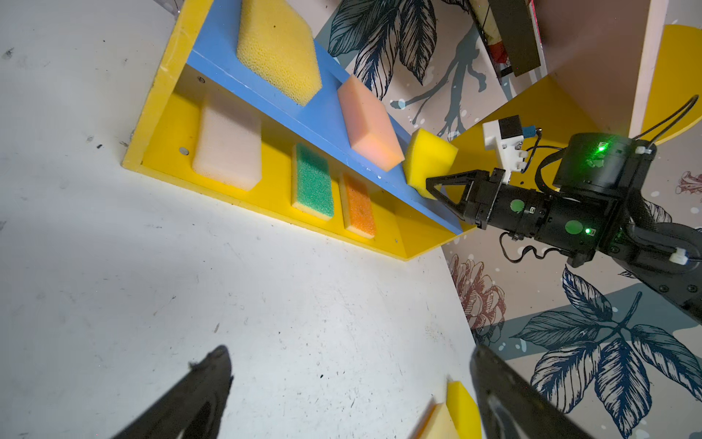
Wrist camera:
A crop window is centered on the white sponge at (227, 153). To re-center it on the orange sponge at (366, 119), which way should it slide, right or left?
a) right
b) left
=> a) right
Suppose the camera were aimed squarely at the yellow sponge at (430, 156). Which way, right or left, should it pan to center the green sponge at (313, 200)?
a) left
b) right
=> a) left
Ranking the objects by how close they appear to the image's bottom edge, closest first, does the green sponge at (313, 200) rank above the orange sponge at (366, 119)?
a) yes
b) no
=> a) yes
